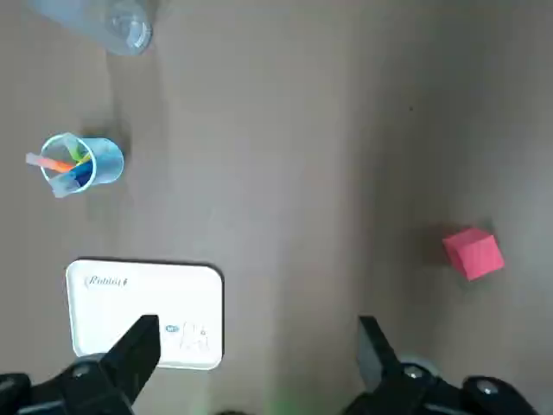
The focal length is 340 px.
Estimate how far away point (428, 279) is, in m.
0.62
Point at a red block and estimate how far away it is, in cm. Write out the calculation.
Location: (473, 252)
Edges: (464, 229), (483, 275)
Size in the image = sqrt((483 - 464)^2 + (275 - 229)^2) = 50 px
Real size ≈ 8.4 cm
Depth = focal length * real size / size in the image = 340 * 8.4 / 50 = 57.1 cm
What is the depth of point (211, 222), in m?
0.62
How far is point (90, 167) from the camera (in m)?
0.54
